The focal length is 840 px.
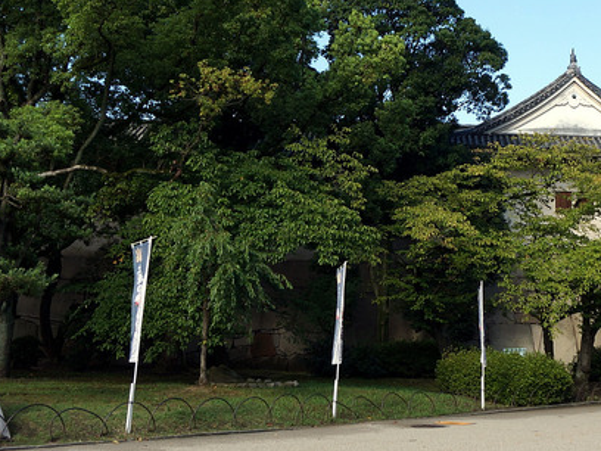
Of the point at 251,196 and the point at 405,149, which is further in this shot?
the point at 405,149

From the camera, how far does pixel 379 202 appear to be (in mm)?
24704

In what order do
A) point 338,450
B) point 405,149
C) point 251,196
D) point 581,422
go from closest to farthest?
1. point 338,450
2. point 581,422
3. point 251,196
4. point 405,149

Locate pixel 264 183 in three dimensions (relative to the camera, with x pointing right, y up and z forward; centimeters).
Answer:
(-78, 101, 2009)

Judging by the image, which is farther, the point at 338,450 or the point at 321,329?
the point at 321,329

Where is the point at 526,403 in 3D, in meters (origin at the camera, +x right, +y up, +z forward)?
(5.35, -4.19, 19.74)

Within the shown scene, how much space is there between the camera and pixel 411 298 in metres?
25.4

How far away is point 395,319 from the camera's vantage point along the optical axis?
30043 mm

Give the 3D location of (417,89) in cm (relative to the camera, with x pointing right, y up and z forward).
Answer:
(360, 418, 2540)

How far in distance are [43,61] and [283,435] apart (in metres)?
10.6

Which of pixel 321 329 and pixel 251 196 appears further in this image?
pixel 321 329

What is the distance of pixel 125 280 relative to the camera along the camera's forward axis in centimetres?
2038

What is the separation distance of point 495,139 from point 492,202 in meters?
7.70

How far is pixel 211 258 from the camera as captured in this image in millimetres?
17963

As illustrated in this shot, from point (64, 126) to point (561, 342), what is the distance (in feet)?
63.5

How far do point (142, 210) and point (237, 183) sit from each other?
3829 millimetres

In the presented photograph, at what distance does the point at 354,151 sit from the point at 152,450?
13.1 metres

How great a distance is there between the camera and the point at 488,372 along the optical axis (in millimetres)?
20209

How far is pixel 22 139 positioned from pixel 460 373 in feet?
37.0

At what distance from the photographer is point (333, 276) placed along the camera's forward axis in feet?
81.1

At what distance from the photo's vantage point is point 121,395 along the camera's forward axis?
18.7m

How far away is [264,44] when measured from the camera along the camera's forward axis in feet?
63.6

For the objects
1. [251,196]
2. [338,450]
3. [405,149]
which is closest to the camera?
[338,450]
